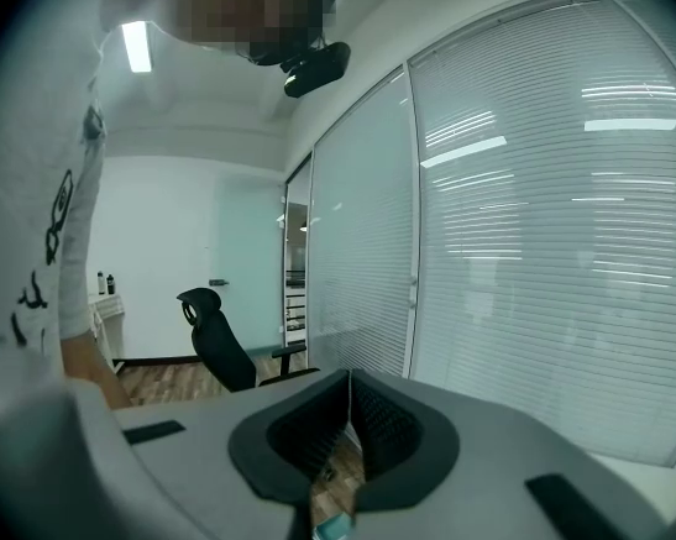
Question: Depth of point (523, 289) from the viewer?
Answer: 378 mm

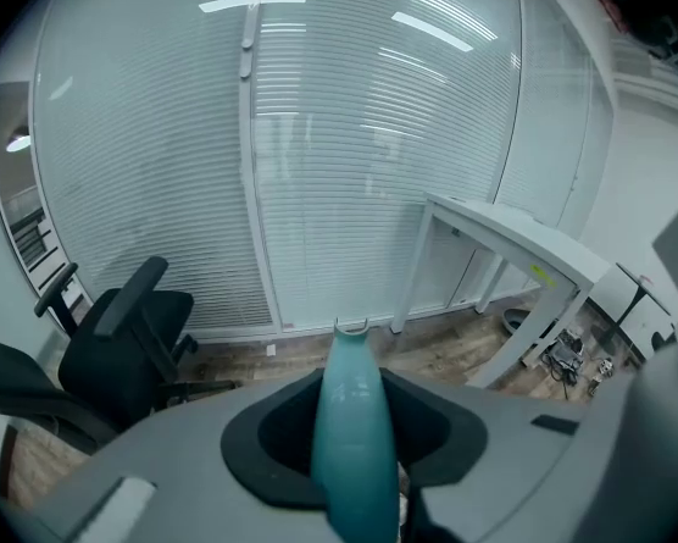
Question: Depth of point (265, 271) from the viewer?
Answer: 713 mm

